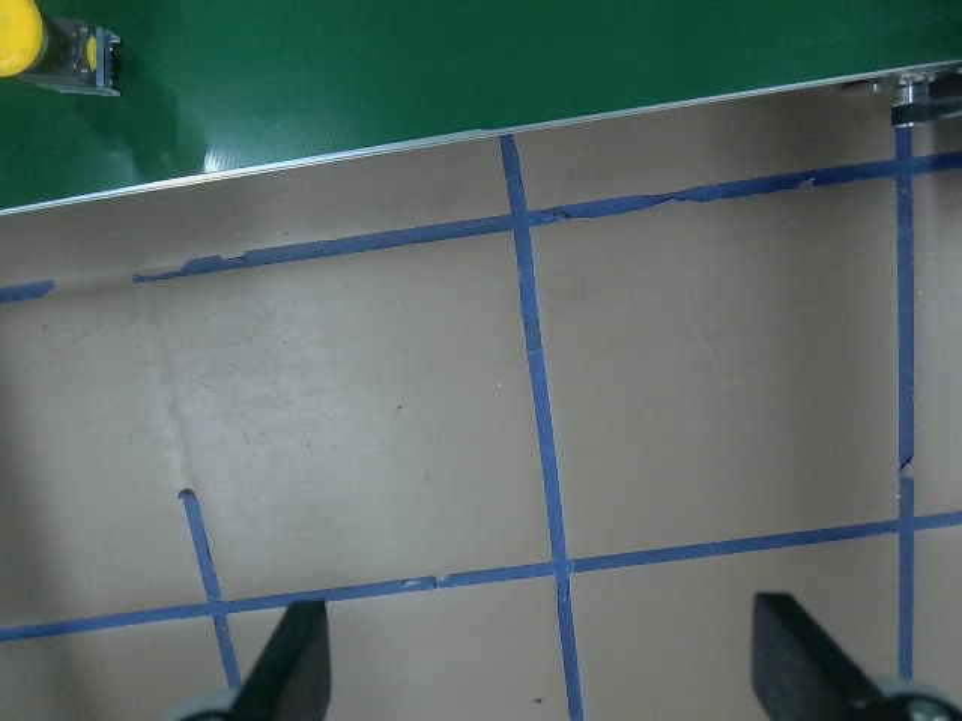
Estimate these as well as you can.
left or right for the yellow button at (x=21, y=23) Pretty sure it's left.
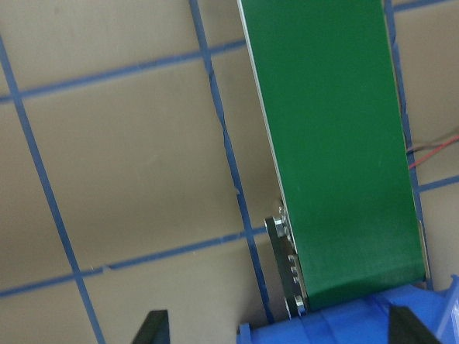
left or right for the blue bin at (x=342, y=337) Pretty sure it's right.
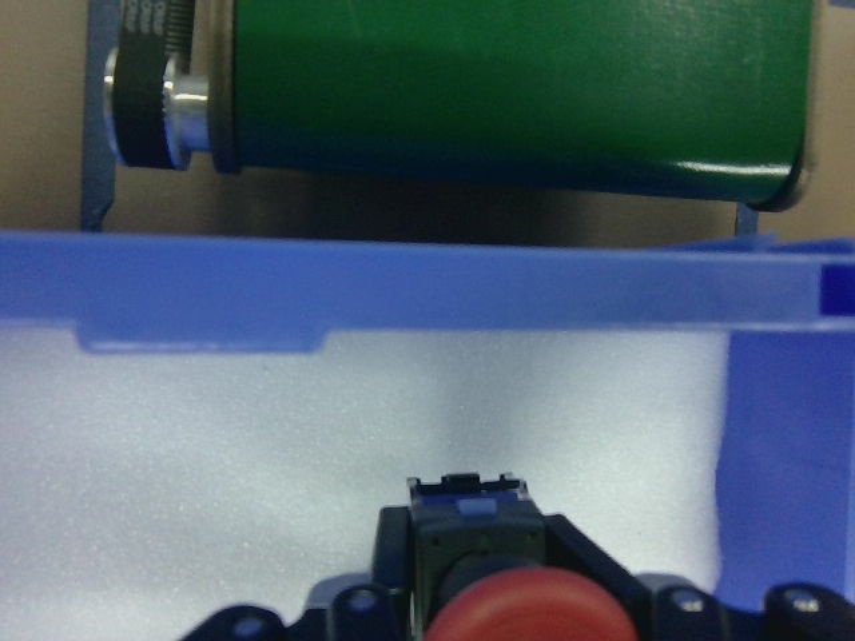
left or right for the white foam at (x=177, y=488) Pretty sure it's left.
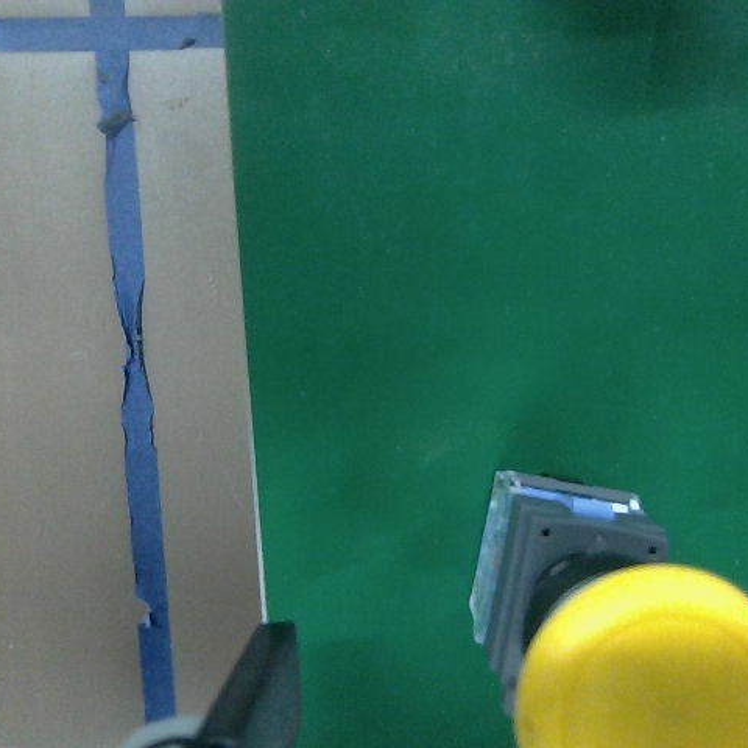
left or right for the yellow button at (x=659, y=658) Pretty sure it's right.
